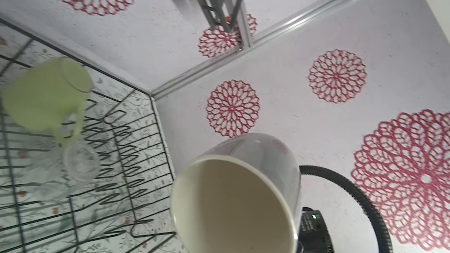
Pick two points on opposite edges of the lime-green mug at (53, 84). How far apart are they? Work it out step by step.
Real span ≈ 11.7 cm
Endpoints: (32, 131), (67, 57)
Apparent span = √((67 - 32)² + (131 - 57)²) = 82 px
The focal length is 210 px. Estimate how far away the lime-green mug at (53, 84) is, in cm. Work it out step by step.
Depth = focal length · real span / apparent span = 210 · 11.7 / 82 = 30.0 cm
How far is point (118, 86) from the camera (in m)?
0.612
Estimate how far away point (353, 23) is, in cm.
67.6
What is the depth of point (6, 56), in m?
0.354
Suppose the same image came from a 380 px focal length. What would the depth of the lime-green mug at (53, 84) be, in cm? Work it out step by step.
Depth = focal length · real span / apparent span = 380 · 11.7 / 82 = 54.2 cm
